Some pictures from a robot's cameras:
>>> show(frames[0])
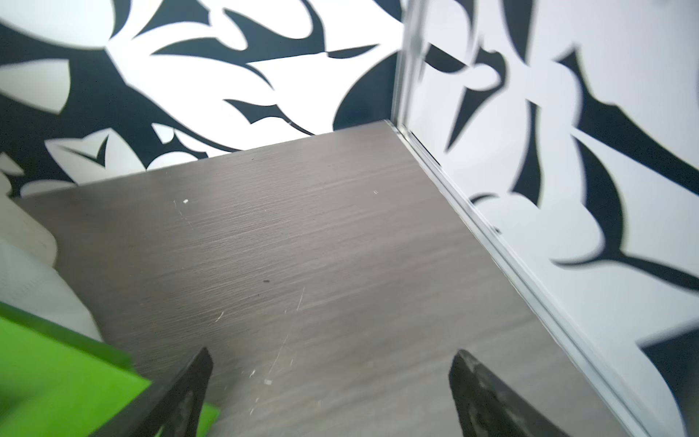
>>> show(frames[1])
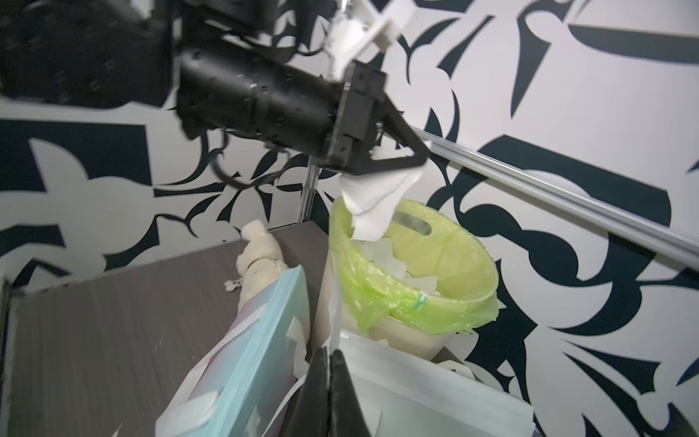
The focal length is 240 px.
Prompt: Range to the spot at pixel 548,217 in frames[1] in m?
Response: 0.456 metres

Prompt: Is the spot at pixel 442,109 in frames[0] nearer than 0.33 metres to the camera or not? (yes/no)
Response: No

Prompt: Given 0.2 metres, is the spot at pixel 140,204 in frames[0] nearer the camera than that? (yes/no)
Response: No

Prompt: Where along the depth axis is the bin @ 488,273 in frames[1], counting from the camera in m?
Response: 0.371 metres

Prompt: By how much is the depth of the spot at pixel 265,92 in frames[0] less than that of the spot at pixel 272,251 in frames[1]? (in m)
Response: 0.118 metres

